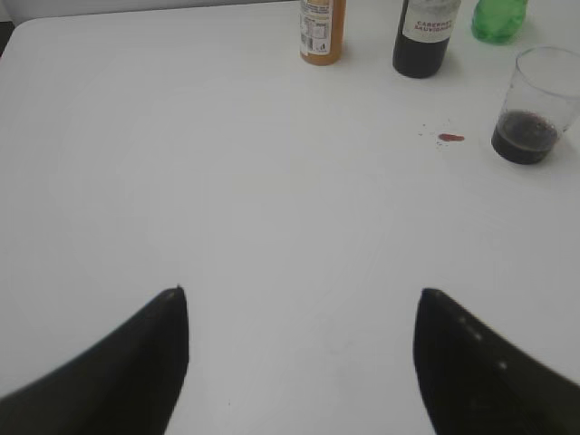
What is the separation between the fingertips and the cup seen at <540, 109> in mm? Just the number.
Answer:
347
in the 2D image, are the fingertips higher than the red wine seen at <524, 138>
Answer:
no
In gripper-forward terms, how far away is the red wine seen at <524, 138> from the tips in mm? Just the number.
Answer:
298
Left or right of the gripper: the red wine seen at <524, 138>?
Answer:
right
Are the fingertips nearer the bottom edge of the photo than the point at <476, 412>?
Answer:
no
